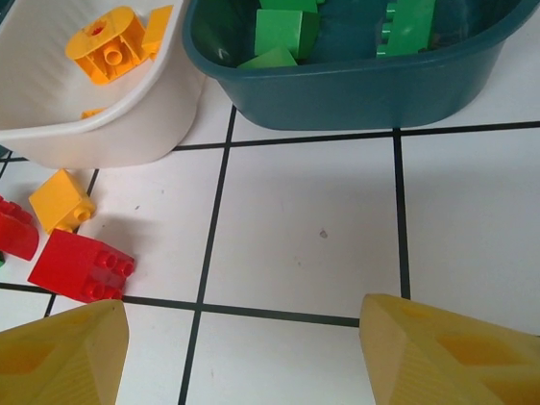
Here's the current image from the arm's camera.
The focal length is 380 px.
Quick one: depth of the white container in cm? The camera's distance to the white container comes out to 29.5 centimeters.
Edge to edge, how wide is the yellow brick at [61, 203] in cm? The width of the yellow brick at [61, 203] is 3.4 centimeters.
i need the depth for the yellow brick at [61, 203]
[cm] Looking through the camera, the yellow brick at [61, 203] is about 24.7 centimeters away.
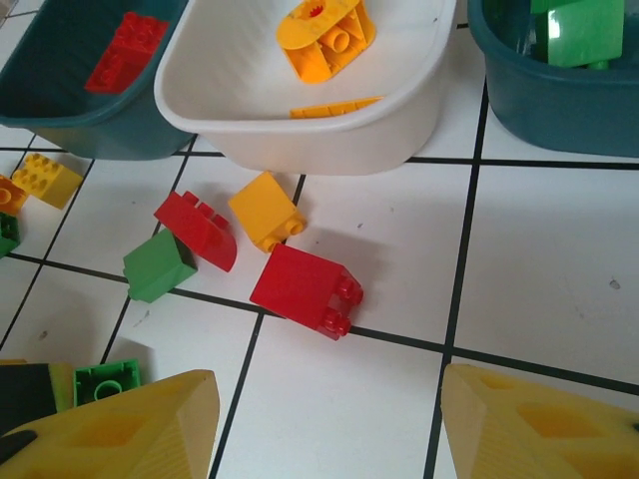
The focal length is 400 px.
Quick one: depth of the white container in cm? The camera's distance to the white container comes out to 27.1 centimeters.
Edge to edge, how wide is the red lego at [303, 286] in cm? The width of the red lego at [303, 286] is 3.1 centimeters.
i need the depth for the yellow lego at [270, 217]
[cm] Looking through the camera, the yellow lego at [270, 217] is about 22.3 centimeters away.
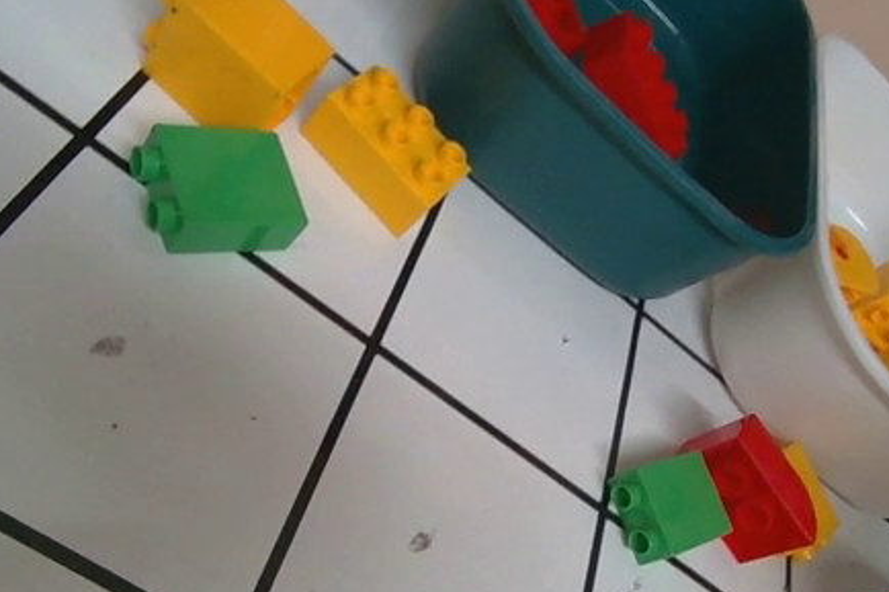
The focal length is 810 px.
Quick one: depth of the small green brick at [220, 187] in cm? The camera's distance to the small green brick at [220, 187] comes out to 21.9 centimeters.
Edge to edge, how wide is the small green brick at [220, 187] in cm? The width of the small green brick at [220, 187] is 4.1 centimeters.
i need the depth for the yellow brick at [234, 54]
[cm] Looking through the camera, the yellow brick at [234, 54] is about 22.2 centimeters away.
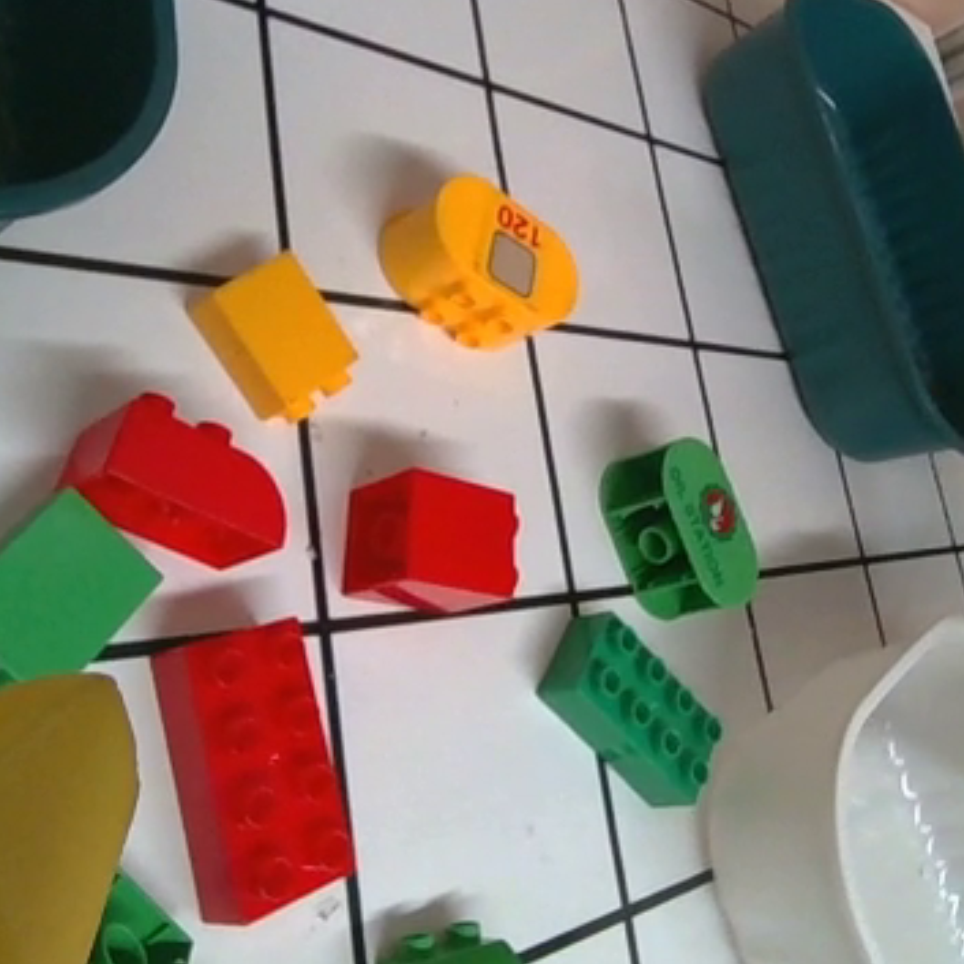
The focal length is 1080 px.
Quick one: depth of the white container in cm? The camera's distance to the white container comes out to 43.0 centimeters.
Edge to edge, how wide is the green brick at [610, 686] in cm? The width of the green brick at [610, 686] is 3.3 centimeters.
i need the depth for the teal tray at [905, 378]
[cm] Looking through the camera, the teal tray at [905, 378] is about 46.8 centimeters away.
